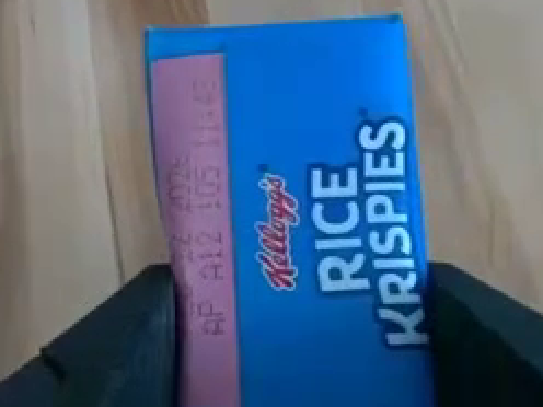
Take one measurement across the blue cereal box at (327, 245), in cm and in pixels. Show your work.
Physical size ≈ 3.7 cm
Endpoints: (171, 255), (423, 240)
Size in the image = √((423 − 171)² + (255 − 240)²) = 252 px
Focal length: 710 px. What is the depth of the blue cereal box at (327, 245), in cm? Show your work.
Depth = focal length × physical size ÷ size in the image = 710 × 3.7 ÷ 252 = 10.4 cm
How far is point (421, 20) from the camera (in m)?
0.263
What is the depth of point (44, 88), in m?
0.255
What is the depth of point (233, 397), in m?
0.100
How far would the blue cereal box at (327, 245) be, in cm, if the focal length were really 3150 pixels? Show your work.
Depth = focal length × physical size ÷ size in the image = 3150 × 3.7 ÷ 252 = 46.2 cm
